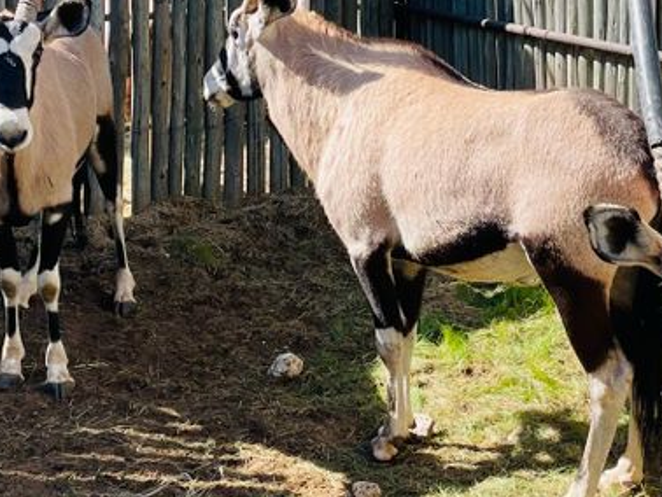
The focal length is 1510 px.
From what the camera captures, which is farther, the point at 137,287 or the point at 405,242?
the point at 137,287

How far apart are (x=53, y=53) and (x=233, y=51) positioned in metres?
1.09

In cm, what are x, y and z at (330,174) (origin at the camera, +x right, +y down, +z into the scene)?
(0, -37, 744)

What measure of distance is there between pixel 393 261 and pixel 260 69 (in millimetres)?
1372

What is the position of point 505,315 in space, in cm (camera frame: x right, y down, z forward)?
(106, 41, 916)

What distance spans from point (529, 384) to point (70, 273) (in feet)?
10.7

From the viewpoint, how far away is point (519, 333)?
29.0 ft

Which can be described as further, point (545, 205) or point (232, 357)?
point (232, 357)

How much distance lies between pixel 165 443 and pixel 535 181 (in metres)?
2.46

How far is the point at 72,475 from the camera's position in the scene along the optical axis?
7229 millimetres

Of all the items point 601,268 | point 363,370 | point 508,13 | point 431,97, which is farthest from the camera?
point 508,13

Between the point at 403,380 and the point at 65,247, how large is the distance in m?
3.53

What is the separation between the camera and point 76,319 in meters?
9.22

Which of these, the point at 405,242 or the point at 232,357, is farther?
the point at 232,357

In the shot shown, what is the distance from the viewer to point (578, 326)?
246 inches

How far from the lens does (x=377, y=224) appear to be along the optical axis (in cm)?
717

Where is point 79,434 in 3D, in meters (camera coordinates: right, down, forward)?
(-1.25, 0.93, 7.70)

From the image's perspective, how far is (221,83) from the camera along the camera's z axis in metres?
8.47

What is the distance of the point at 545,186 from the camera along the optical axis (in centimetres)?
621

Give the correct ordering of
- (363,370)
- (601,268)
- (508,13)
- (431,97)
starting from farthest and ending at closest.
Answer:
(508,13)
(363,370)
(431,97)
(601,268)

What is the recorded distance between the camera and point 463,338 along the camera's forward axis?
347 inches

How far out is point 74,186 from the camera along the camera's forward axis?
31.0ft

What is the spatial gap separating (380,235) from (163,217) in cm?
391
